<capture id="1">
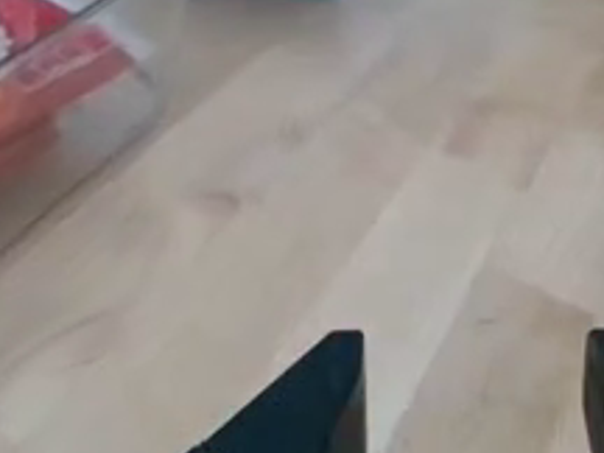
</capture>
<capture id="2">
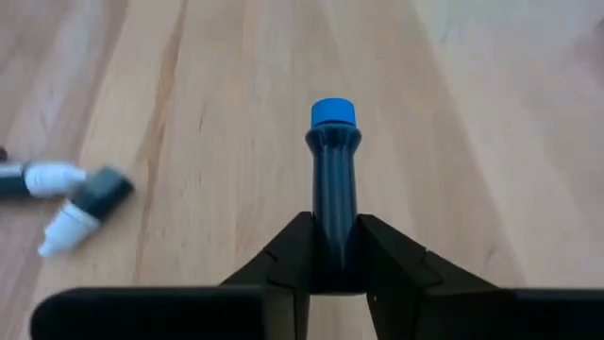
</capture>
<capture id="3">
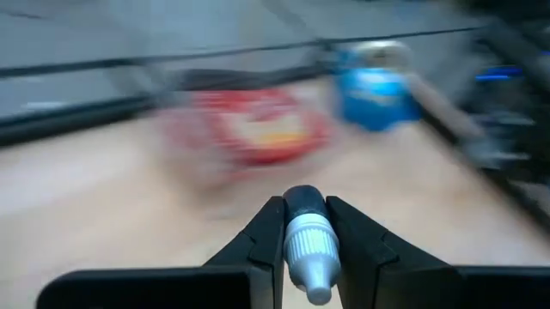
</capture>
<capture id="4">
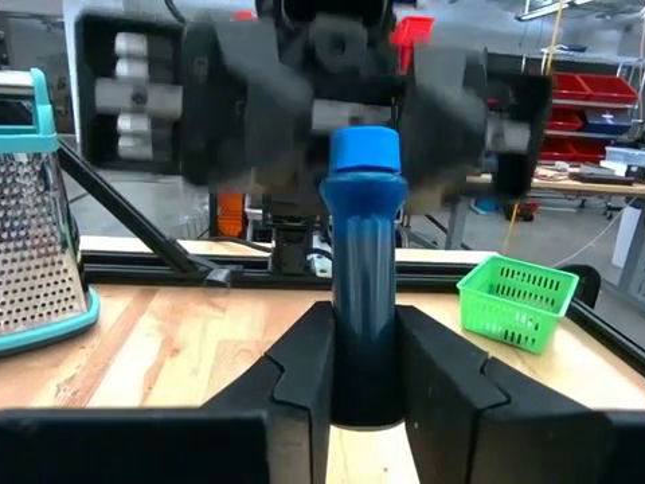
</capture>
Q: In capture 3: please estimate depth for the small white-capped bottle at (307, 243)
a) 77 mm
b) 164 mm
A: a) 77 mm
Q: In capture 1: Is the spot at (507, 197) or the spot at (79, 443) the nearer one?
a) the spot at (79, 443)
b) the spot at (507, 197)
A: a) the spot at (79, 443)
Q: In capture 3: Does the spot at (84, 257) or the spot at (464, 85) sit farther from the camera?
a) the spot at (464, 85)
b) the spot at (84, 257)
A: a) the spot at (464, 85)
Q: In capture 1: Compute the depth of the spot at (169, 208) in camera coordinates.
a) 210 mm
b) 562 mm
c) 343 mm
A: c) 343 mm
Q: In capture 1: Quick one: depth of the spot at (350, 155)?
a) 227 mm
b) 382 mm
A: b) 382 mm
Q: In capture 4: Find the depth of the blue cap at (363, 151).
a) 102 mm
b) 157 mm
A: a) 102 mm
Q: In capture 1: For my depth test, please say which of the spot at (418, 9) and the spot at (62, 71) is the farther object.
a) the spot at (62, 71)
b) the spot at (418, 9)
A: b) the spot at (418, 9)
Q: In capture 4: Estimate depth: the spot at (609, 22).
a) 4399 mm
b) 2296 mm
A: a) 4399 mm
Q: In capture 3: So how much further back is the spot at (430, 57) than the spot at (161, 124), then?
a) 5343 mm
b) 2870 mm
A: b) 2870 mm
